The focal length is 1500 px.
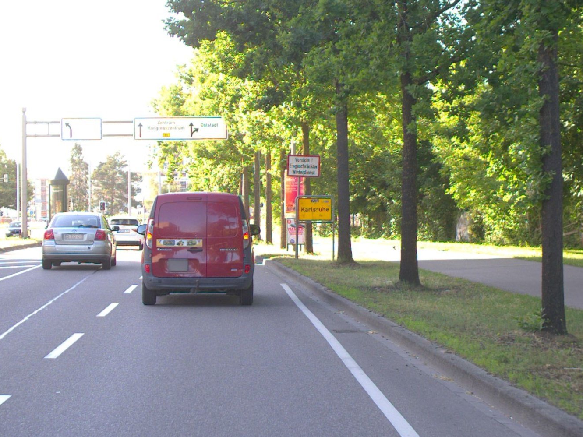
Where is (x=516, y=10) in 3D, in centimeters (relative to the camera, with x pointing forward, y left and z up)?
(1800, -269, 246)

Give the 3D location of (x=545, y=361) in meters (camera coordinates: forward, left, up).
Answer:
(13.07, -2.20, -1.24)

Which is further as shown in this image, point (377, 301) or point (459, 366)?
point (377, 301)

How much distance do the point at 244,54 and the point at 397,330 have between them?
26079 millimetres

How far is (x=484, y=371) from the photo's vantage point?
12782 millimetres

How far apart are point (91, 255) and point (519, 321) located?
20234mm

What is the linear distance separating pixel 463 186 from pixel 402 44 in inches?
2076

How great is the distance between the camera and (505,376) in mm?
12415

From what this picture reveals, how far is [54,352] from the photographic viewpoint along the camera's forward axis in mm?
15448

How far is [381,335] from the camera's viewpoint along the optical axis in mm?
17950

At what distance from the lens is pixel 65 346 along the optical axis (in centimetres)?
1602

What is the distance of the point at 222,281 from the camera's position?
22.5 meters

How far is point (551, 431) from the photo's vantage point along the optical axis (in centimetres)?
1017

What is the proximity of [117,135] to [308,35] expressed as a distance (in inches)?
1854

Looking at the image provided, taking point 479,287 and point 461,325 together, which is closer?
point 461,325

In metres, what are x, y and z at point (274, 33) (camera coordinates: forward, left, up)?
(36.53, 0.41, 4.48)

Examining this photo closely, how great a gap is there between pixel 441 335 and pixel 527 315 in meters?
3.38

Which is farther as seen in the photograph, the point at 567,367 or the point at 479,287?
the point at 479,287

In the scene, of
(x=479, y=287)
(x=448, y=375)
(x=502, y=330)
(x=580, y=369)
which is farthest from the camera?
(x=479, y=287)

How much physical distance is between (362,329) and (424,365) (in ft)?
13.8

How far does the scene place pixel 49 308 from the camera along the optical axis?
22142 millimetres

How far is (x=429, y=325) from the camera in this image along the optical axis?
55.4 ft

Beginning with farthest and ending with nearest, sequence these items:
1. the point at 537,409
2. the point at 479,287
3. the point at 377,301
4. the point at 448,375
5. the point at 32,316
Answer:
the point at 479,287 > the point at 377,301 > the point at 32,316 > the point at 448,375 > the point at 537,409
